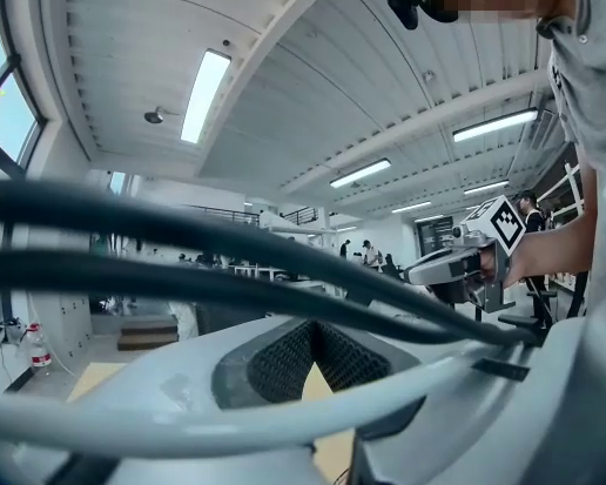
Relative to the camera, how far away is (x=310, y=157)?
281.2 cm

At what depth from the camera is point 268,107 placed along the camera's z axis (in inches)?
65.83

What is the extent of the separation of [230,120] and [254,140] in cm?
48.6

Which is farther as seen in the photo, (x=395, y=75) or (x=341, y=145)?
(x=341, y=145)

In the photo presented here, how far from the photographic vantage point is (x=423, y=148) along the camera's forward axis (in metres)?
2.40

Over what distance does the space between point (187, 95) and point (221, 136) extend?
2.532ft

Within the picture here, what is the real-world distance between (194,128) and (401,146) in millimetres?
2917

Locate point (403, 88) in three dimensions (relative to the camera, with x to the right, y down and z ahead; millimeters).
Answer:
(1087, -1652, 1335)

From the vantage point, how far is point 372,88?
139.7cm

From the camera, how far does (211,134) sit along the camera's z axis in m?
1.79

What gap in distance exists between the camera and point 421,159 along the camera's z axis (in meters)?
2.73

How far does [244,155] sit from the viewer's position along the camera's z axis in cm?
260.3

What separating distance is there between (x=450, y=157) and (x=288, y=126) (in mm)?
3144

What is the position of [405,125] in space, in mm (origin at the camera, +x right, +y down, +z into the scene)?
(1383, -1561, 1858)

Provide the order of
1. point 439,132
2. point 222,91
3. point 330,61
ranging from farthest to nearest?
point 439,132, point 222,91, point 330,61

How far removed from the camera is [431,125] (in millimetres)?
1677

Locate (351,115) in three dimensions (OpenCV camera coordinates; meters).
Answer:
(0.602, -1.573, 1.829)

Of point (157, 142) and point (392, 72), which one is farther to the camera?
point (157, 142)

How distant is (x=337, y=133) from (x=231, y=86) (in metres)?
1.51

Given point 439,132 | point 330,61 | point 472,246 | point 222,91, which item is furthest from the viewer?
point 439,132

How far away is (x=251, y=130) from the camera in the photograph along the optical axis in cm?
204.4

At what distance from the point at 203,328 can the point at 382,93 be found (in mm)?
2738

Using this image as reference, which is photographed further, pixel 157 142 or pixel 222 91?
pixel 157 142
